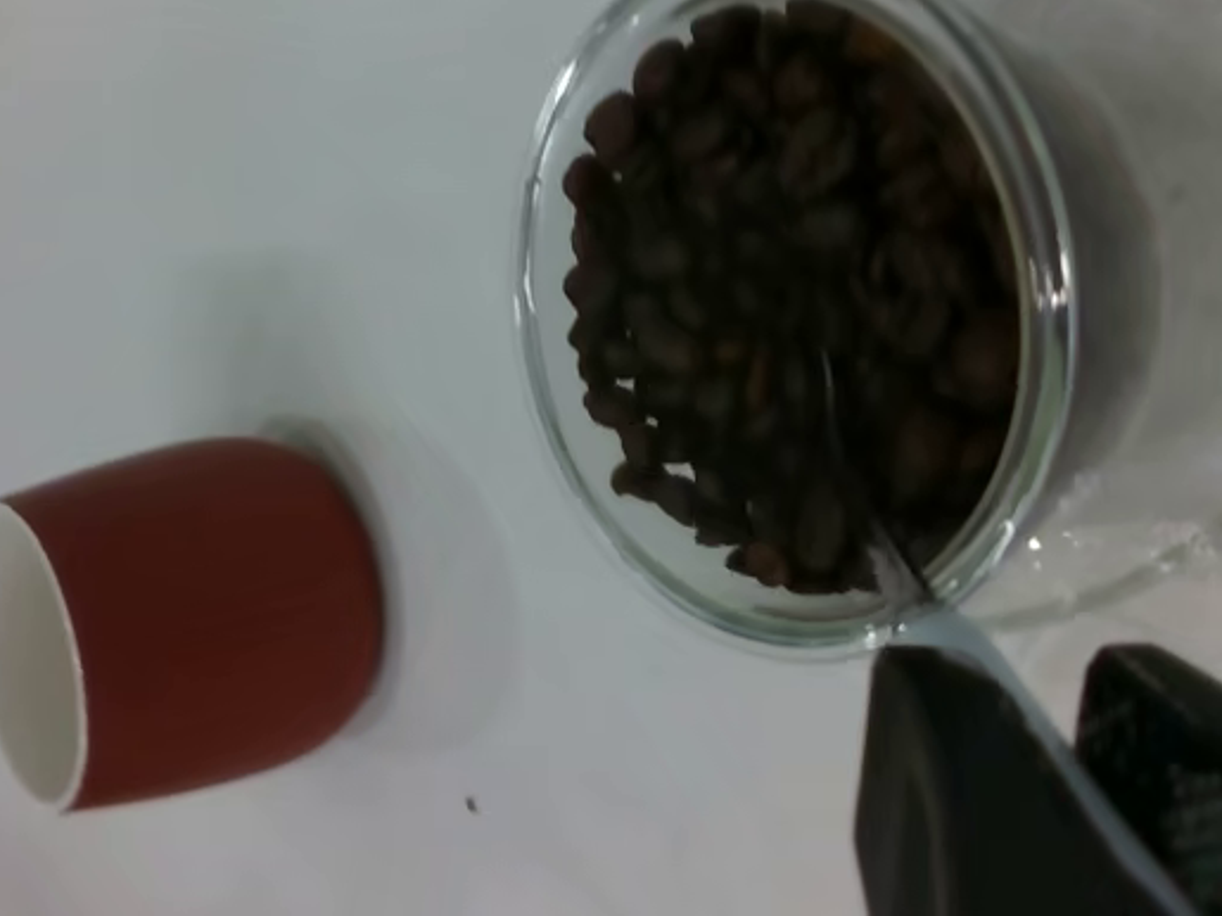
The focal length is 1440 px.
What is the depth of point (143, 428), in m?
0.50
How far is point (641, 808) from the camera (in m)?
0.32
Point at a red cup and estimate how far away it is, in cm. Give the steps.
Pixel: (179, 601)
Opposite edges: (136, 456), (218, 783)
Size in pixels = sqrt((218 - 136)^2 + (783 - 456)^2) = 337 px
Physical size ≈ 8.8 cm
Depth = focal length * physical size / size in pixels = 1440 * 8.8 / 337 = 37.6 cm
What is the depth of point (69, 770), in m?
0.37
